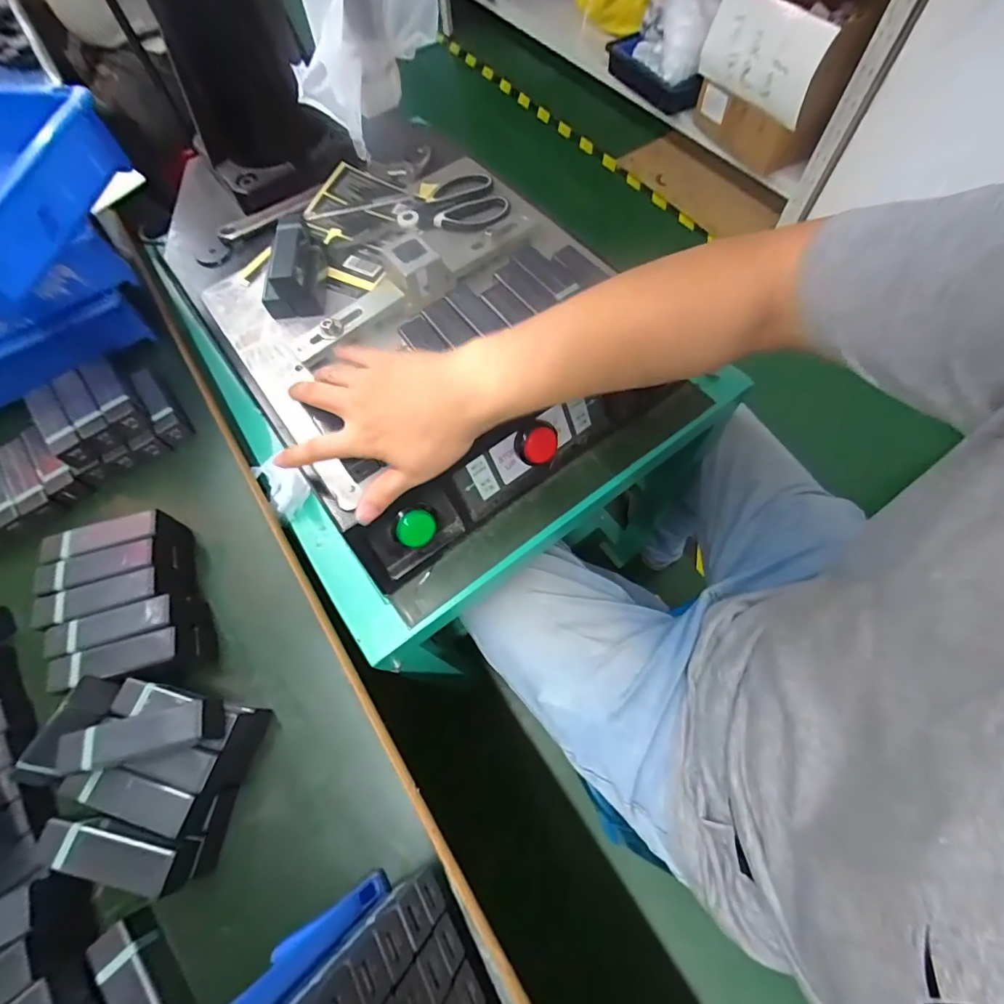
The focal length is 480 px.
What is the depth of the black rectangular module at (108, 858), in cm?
30.9
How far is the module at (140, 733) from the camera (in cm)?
31.2
